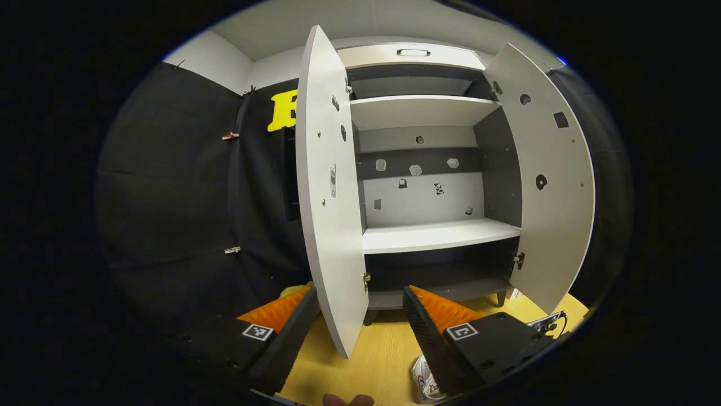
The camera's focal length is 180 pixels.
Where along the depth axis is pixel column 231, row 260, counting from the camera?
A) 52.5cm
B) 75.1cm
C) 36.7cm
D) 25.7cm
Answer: B) 75.1cm
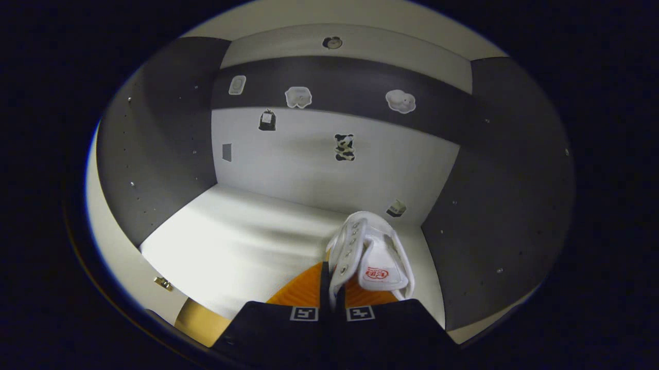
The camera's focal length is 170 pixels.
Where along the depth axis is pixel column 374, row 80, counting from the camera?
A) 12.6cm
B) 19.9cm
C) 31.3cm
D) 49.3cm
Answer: B) 19.9cm
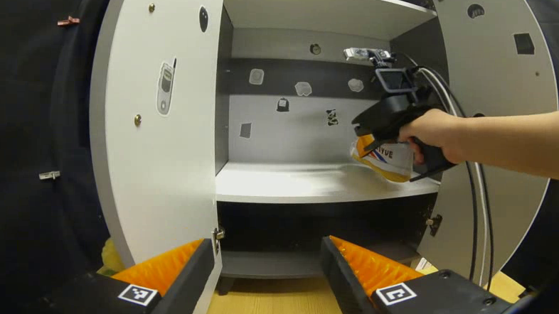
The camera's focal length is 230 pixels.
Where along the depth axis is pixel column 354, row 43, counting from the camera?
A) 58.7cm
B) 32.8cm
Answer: A) 58.7cm
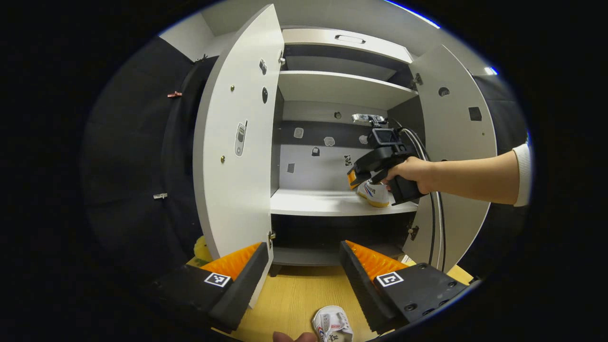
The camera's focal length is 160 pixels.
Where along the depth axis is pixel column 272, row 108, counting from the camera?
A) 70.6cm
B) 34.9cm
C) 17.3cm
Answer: B) 34.9cm
